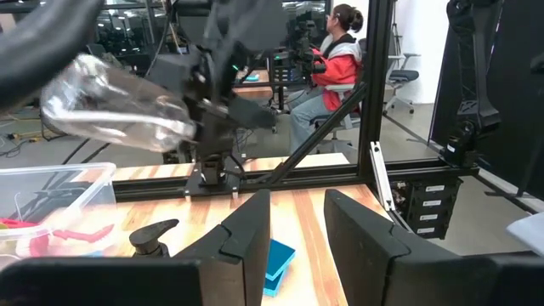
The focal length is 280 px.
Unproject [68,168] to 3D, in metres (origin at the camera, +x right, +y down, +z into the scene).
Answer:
(-0.350, 0.022, 0.464)

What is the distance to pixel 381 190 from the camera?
0.586 m

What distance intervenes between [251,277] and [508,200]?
269.3 cm

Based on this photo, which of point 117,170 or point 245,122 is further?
point 117,170

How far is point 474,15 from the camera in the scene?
54.6 centimetres

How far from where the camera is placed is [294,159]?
24.98 inches

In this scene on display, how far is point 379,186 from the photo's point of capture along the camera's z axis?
590 millimetres

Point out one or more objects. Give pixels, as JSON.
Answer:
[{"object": "person", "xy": [341, 51]}]

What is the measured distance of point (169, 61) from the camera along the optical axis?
0.986 feet

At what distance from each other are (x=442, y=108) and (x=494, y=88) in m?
0.563

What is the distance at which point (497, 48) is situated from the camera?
6.856 ft

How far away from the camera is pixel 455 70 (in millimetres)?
2503

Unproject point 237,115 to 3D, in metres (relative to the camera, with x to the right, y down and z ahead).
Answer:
(-0.044, -0.049, 0.336)

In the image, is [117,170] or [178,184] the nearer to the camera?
[178,184]

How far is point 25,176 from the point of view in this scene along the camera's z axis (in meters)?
0.468

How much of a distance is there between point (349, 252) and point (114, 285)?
2.49 inches

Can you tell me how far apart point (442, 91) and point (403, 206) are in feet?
8.294

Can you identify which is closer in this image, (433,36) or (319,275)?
(319,275)
